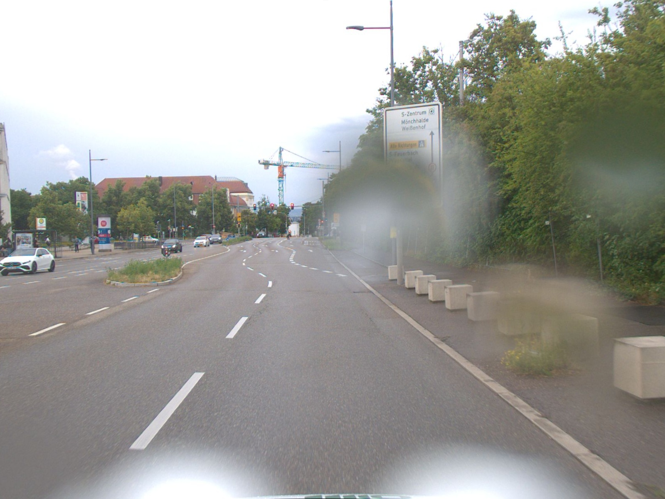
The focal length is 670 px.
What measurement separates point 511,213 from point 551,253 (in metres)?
2.29

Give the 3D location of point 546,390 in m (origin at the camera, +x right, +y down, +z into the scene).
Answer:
(2.12, 1.33, 6.68)

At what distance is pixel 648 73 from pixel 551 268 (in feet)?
29.0

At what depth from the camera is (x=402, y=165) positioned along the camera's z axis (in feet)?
71.3

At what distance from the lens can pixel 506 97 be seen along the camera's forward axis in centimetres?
2231

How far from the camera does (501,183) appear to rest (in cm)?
2238

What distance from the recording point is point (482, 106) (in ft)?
89.9

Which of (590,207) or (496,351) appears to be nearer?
(496,351)

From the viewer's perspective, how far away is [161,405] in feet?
20.4

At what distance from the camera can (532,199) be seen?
61.7 ft

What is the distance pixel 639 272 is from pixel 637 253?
3.46 ft

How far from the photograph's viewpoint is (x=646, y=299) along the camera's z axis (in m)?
13.5

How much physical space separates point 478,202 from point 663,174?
1060 cm

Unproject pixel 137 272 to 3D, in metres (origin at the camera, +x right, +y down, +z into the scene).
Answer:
(-7.21, 0.80, 24.68)

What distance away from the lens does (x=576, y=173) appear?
16.2m

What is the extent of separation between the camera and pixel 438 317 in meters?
12.8

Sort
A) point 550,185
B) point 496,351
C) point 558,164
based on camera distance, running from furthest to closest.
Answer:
point 550,185
point 558,164
point 496,351

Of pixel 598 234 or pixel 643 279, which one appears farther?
pixel 598 234

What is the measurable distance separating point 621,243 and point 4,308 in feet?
45.4

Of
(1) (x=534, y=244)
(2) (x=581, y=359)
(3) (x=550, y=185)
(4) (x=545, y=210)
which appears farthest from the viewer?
(1) (x=534, y=244)

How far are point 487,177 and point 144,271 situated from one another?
46.2 ft

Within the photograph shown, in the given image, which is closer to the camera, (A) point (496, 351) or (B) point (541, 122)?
(A) point (496, 351)

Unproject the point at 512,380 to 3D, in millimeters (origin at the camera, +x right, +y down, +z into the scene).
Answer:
(1949, 1358, 7318)
